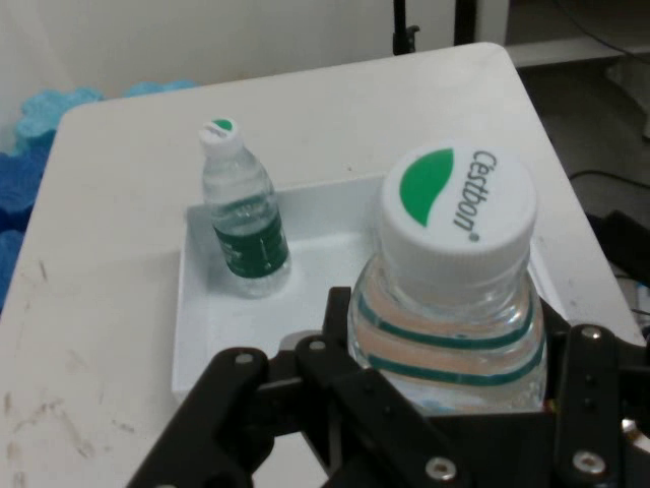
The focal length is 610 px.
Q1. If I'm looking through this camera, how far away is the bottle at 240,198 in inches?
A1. 19.5 inches.

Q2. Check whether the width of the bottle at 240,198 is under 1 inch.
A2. nope

